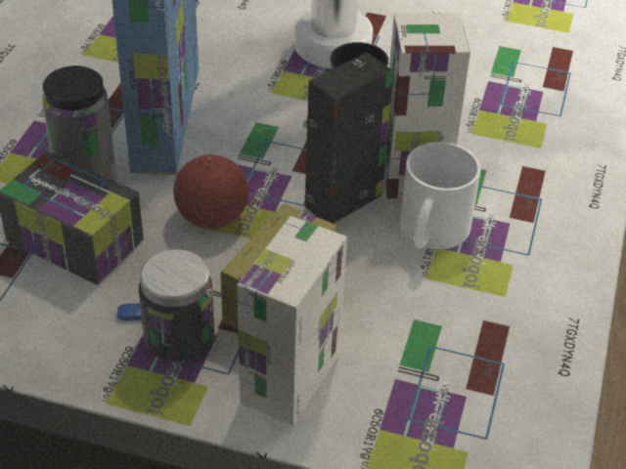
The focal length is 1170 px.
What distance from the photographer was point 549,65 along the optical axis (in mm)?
1540

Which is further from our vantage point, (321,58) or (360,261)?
(321,58)

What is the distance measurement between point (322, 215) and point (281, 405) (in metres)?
0.281

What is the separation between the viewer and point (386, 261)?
4.173 ft

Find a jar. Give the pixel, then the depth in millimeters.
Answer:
(176, 305), 1104 millimeters

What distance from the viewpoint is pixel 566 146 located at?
142.2 centimetres

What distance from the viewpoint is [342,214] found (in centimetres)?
131.4

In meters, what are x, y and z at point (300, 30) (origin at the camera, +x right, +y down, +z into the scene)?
(-0.016, -0.265, 1.521)

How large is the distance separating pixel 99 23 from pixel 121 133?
0.239m

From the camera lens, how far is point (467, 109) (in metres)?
1.468

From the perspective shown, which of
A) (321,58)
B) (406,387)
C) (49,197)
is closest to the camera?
(406,387)

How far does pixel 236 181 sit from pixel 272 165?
127 millimetres

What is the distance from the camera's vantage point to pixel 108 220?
120.3cm

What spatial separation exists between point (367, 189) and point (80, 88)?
334 millimetres

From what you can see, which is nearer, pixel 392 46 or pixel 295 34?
pixel 392 46

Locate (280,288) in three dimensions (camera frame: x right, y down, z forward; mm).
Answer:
(-28, 47, 1009)

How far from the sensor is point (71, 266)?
123.7 centimetres

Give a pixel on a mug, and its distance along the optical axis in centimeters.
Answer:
[434, 206], 124.4 centimeters

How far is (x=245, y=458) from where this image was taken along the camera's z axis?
0.668m
